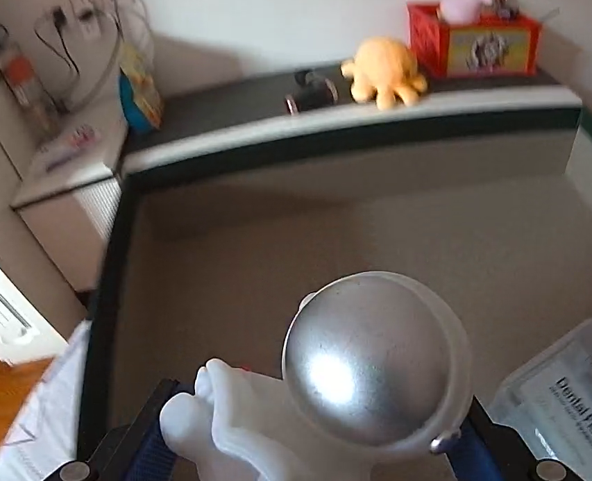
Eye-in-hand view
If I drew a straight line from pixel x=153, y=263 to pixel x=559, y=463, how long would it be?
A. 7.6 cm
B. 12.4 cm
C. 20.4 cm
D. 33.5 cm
C
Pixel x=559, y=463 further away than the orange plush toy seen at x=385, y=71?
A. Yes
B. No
B
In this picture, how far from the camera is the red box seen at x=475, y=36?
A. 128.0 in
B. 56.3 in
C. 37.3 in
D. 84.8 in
C
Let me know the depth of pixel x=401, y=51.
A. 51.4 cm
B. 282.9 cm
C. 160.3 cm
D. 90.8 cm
D
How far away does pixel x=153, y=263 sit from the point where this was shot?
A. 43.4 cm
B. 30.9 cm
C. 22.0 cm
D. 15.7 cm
C
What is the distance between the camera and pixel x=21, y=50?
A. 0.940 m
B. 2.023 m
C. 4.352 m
A
